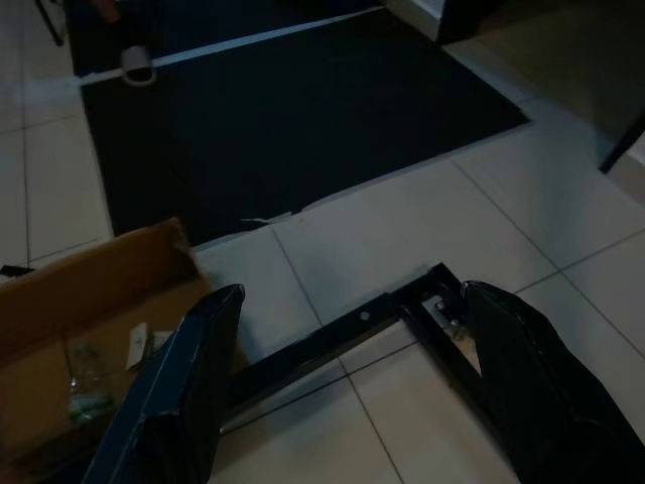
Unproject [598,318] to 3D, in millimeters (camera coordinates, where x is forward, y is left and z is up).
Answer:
(855, -575, -165)

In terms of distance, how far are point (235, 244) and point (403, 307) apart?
439 millimetres

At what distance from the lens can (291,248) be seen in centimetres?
96.3

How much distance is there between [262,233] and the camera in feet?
3.246

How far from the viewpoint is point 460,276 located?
915mm

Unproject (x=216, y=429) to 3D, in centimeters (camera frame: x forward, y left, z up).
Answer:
(8.5, 2.2, -3.9)

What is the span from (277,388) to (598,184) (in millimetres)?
968

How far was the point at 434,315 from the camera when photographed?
0.753 m

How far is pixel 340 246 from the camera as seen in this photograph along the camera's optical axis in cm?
96.6

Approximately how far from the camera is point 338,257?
3.115ft

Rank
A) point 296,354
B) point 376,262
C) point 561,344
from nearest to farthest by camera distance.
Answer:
point 561,344 → point 296,354 → point 376,262

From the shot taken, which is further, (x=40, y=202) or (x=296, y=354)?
(x=40, y=202)

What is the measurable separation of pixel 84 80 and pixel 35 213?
1.884ft

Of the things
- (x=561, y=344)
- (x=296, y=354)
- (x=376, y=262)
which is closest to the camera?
(x=561, y=344)

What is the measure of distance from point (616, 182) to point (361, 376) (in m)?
0.859

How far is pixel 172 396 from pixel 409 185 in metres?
1.054

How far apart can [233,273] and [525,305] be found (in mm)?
874

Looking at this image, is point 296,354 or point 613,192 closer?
point 296,354

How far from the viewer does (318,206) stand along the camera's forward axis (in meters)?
1.037

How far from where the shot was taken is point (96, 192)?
1.065 metres

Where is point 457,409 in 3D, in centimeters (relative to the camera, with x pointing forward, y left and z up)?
(76.1, -24.9, -31.7)

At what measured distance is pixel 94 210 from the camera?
3.382 feet
